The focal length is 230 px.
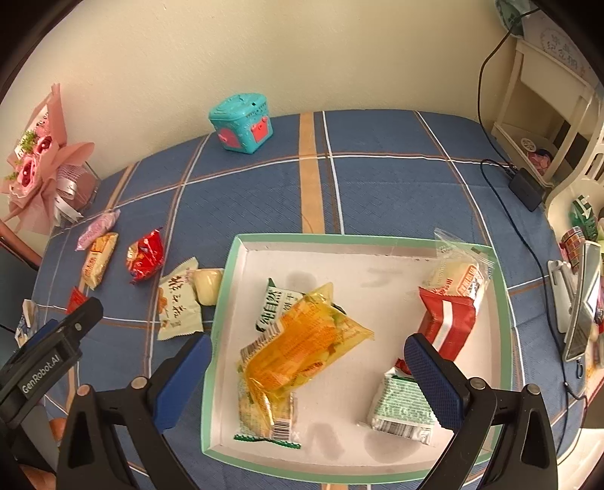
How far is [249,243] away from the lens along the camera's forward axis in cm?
24.7

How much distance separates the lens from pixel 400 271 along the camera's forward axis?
0.229 meters

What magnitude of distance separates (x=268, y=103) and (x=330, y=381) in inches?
19.18

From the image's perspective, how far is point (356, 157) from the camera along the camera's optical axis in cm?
30.4

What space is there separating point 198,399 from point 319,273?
0.188m

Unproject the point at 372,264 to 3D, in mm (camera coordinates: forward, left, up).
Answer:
(236, -70, 2)

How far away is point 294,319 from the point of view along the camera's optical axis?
0.153 metres

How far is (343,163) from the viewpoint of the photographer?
0.985 feet

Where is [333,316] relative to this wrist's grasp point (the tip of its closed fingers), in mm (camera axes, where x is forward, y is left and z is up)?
(19, -16, 3)

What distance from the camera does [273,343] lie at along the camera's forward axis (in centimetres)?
14.6

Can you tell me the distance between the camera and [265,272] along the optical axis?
24.6 centimetres

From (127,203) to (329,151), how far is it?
38.4cm

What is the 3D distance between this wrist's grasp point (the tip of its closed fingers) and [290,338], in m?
0.022

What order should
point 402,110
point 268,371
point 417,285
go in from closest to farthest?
point 268,371 → point 417,285 → point 402,110

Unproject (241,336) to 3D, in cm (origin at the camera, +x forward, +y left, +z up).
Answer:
(21.9, 6.5, -7.1)

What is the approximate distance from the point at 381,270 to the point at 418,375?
0.155 meters

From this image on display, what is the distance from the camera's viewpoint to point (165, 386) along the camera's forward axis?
0.206 ft

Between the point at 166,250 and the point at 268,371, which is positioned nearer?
the point at 268,371

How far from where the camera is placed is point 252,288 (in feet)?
0.785

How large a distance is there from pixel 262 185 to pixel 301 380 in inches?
9.76

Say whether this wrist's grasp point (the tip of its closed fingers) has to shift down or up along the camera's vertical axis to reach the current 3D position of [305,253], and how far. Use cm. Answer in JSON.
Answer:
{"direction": "up", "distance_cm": 4.9}

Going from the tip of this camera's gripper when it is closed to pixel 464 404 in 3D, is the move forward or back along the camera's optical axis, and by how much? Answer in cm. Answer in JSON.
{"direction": "back", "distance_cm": 7.5}

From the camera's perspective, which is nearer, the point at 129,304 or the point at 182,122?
the point at 129,304

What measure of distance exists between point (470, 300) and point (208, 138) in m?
0.493

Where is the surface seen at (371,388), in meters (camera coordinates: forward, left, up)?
(0.185, -0.060, -0.112)

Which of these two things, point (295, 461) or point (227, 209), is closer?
point (295, 461)

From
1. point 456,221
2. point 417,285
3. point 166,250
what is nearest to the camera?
point 417,285
